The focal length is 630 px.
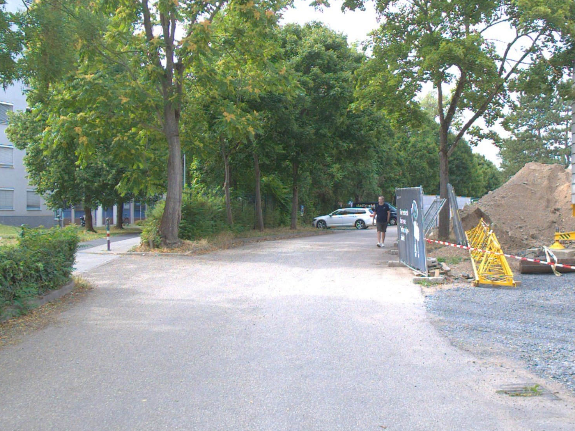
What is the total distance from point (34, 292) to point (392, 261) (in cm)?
990

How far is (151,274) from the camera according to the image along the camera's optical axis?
14.6 metres

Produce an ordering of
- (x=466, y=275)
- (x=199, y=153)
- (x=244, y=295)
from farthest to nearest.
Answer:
(x=199, y=153), (x=466, y=275), (x=244, y=295)

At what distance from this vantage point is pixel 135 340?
24.2ft

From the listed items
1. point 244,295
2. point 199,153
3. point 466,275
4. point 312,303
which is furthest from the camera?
point 199,153

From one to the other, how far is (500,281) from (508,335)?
16.5 ft

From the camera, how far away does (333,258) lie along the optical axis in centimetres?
1881

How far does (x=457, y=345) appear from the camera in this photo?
730 centimetres

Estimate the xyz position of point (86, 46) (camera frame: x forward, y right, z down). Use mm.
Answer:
(10033, -3142, -2521)

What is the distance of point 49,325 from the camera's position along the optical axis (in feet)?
26.6

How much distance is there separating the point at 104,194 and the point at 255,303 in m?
26.0

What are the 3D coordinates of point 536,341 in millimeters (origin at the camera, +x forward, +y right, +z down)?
(7566, 3044, 1467)

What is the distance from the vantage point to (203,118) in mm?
23462

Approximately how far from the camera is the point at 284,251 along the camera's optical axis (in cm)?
2106

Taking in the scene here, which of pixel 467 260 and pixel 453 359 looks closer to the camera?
pixel 453 359

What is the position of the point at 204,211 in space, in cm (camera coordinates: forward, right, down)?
(2448, -321, -14)

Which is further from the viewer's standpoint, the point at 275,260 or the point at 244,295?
the point at 275,260

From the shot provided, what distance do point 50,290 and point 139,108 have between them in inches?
402

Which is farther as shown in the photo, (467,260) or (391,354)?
(467,260)

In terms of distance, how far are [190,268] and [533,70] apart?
10.8 metres

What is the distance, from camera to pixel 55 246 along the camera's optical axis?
1081 cm

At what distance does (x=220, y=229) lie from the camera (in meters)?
25.6

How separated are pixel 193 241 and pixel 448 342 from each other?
15254 millimetres
